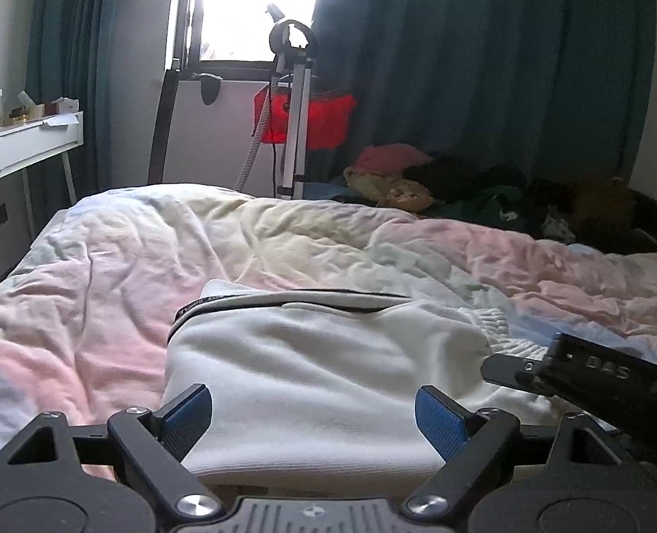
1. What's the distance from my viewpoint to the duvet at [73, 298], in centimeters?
37.6 centimeters
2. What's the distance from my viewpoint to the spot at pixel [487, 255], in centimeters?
63.0 centimeters
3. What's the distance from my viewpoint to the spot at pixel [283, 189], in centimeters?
125.5 centimeters
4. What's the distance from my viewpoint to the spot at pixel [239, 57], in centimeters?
171.1 centimeters
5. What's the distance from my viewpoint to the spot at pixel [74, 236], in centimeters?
49.0 centimeters
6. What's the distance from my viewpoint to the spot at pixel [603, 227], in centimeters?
125.1 centimeters
